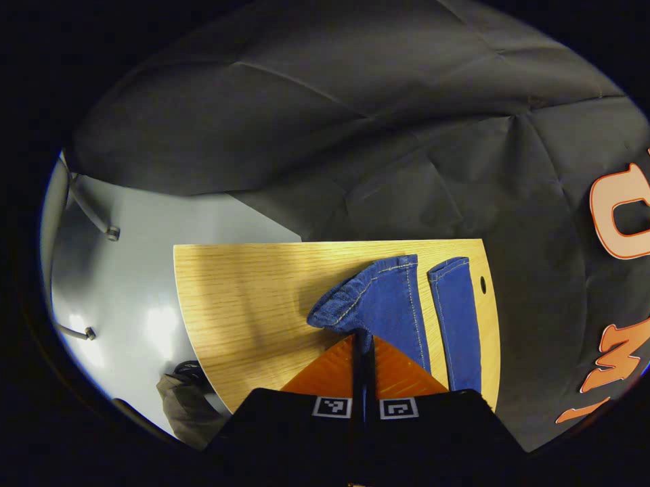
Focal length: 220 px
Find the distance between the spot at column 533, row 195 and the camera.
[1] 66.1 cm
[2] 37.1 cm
[2] 37.1 cm
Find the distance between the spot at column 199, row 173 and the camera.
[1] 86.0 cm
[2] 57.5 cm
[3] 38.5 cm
[2] 57.5 cm
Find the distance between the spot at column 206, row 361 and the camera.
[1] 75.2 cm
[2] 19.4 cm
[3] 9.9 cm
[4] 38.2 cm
[3] 9.9 cm
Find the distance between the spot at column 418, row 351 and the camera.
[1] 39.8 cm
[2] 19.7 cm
[2] 19.7 cm
